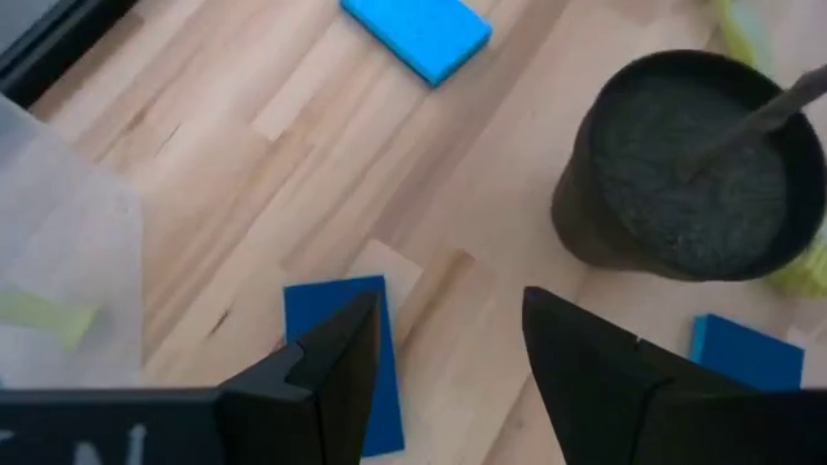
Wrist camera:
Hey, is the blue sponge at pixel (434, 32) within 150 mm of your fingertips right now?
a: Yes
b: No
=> b
